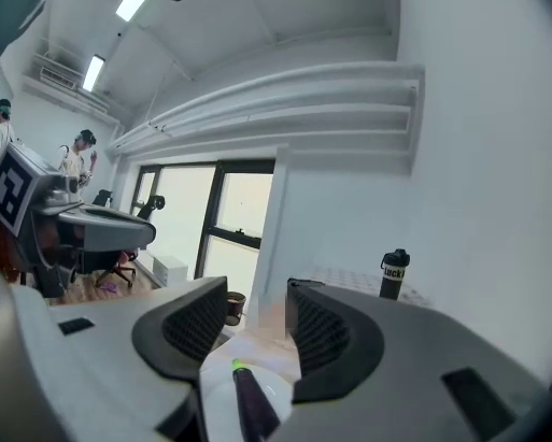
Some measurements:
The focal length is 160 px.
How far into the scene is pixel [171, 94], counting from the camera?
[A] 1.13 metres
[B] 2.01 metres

[B] 2.01 metres

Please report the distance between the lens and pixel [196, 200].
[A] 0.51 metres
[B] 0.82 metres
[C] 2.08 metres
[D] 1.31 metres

[C] 2.08 metres

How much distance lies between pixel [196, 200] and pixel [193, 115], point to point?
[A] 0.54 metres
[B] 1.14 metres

[B] 1.14 metres

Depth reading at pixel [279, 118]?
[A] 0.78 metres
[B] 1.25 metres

[B] 1.25 metres

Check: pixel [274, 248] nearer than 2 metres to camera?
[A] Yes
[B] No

[A] Yes

